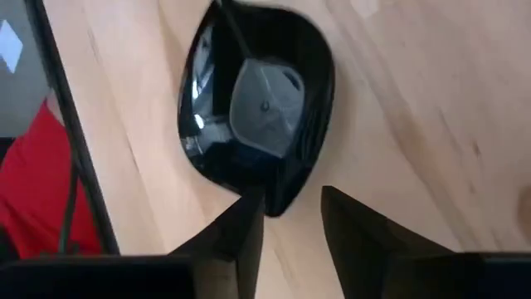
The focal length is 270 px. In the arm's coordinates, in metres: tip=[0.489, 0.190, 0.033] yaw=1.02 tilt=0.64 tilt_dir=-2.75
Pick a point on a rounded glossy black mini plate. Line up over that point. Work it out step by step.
Rounded glossy black mini plate: pixel (258, 109)
Spot straight below the gripper: (306, 192)
Error right in the image ≈ -0.019 m
Error up in the image ≈ 0.037 m
Image right, in the arm's axes = (cos(yaw), sin(yaw)) = (cos(1.02), sin(1.02)) = (0.523, 0.852)
Image up, in the arm's axes = (-sin(yaw), cos(yaw)) = (-0.852, 0.523)
Move = error right × image right + error up × image up = -0.019 × (0.523, 0.852) + 0.037 × (-0.852, 0.523) = (-0.041, 0.003) m
New position = tip + move = (0.489, 0.190) + (-0.041, 0.003) = (0.448, 0.193) m
Length of the move = √((-0.041)² + 0.003²) = 0.041 m
Already lined up (within 0.02 m)? 0.041 ≥ 0.02, so no
